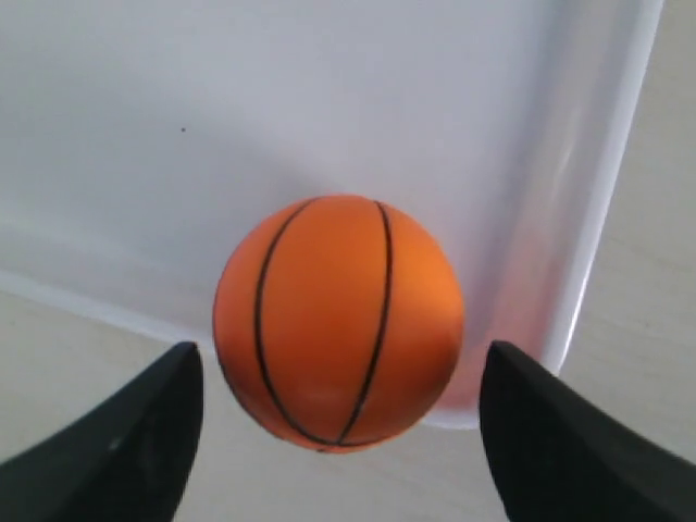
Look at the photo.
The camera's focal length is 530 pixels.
Out of the point at (580, 502) and the point at (293, 412), the one further from the camera is the point at (293, 412).
Along the camera's viewing axis, the point at (171, 51) is 16.7 cm out.
Along the camera's viewing axis, the point at (510, 194) is 14.4 cm out.
